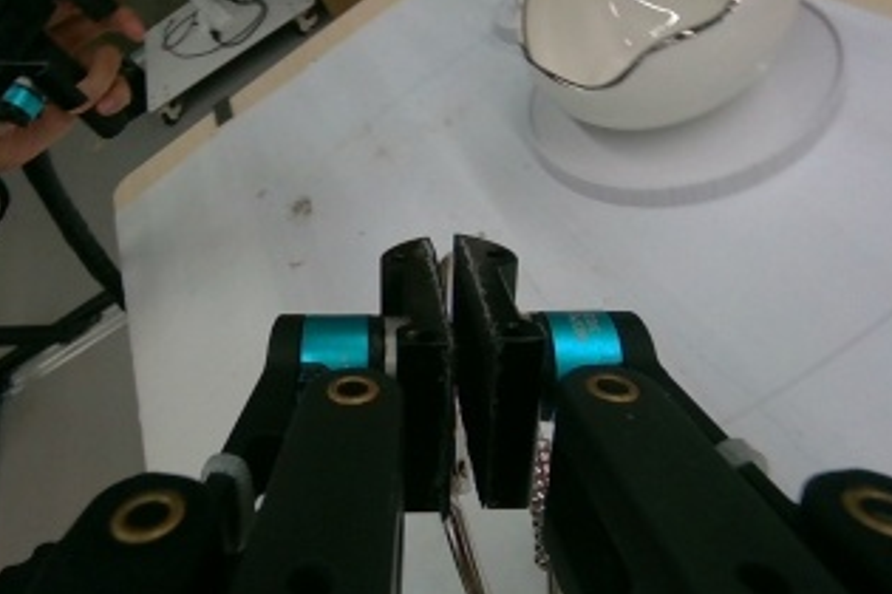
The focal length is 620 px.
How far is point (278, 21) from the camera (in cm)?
214.9
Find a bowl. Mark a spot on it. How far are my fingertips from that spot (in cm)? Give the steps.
Where the fingertips would meet: at (427, 303), depth ≈ 11.2 cm
Bowl: at (655, 7), depth ≈ 34.6 cm
Forward = object depth − fingertip depth = 34.6 − 11.2 = 23.4 cm
Right of the fingertips ≈ 14.8 cm
Down from the fingertips ≈ -15.4 cm
Straight-line distance = √(forward² + right² + down²) = √(23.4² + 14.8² + (-15.4)²) = 31.7 cm
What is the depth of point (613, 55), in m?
0.367
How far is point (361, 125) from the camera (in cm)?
49.8
